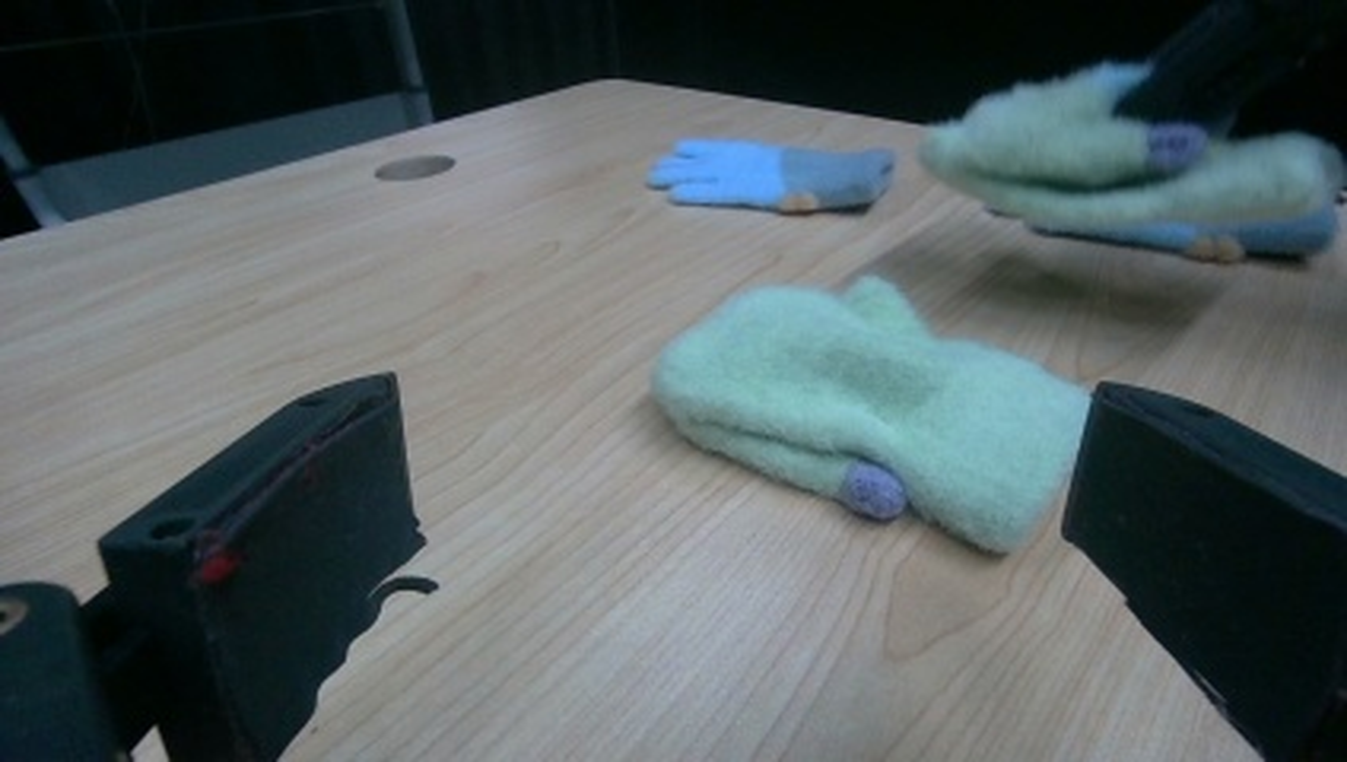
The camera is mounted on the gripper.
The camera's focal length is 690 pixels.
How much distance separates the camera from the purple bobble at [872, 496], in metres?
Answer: Approximately 0.169 m
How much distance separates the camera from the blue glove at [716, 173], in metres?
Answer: Approximately 0.374 m
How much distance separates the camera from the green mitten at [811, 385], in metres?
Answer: Approximately 0.187 m
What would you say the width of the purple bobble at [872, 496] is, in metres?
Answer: Approximately 0.015 m
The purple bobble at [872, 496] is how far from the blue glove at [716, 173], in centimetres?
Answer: Approximately 25.0 cm
